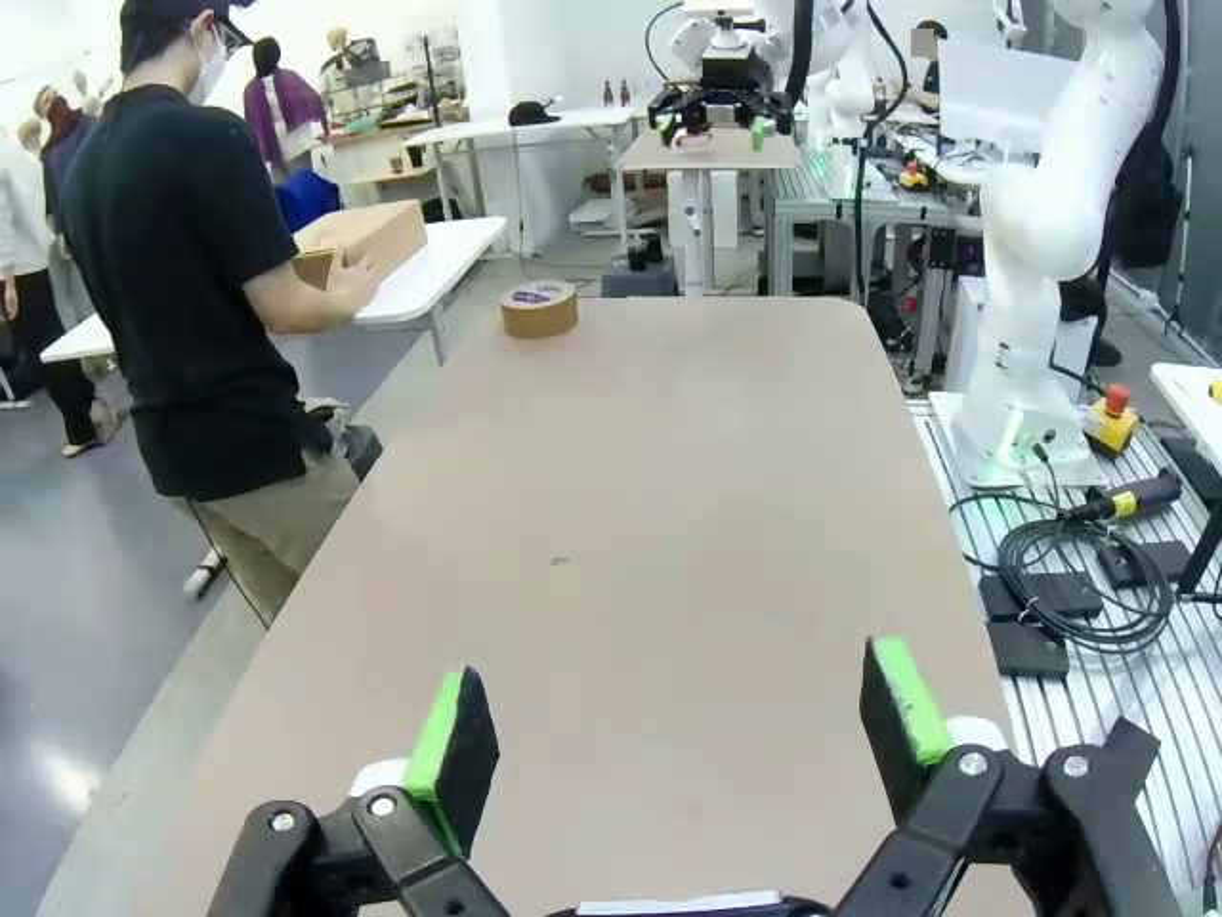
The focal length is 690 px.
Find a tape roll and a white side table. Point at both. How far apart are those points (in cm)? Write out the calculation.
Tape roll: at (539, 308), depth ≈ 95.3 cm
White side table: at (430, 277), depth ≈ 129.2 cm
Gap in the image plane ≈ 29.1 cm
Depth gap = 129.2 − 95.3 = 33.9 cm
Distance = √(gap in the image plane² + depth gap²) = √(29.1² + 33.9²) = 44.7 cm
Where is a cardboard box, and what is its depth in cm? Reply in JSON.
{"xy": [365, 237], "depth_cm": 123.3}
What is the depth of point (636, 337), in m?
0.95
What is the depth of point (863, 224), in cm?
210.0
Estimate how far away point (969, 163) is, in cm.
210.0
